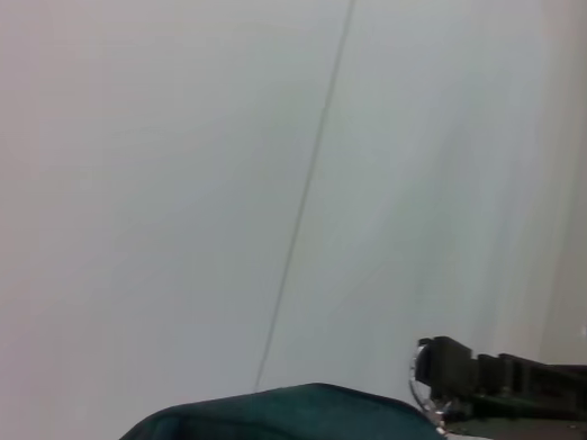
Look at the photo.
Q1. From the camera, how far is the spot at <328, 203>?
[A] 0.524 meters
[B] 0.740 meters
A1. [B] 0.740 meters

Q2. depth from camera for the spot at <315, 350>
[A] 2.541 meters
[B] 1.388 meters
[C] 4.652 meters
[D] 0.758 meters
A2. [D] 0.758 meters

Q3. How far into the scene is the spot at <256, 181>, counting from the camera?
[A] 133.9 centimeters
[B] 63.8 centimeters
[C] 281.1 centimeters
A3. [B] 63.8 centimeters

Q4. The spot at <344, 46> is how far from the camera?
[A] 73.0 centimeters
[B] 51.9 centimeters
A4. [A] 73.0 centimeters

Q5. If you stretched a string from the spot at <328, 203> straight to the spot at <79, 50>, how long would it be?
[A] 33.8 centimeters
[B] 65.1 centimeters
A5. [A] 33.8 centimeters

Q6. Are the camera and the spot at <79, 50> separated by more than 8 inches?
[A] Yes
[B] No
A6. [A] Yes

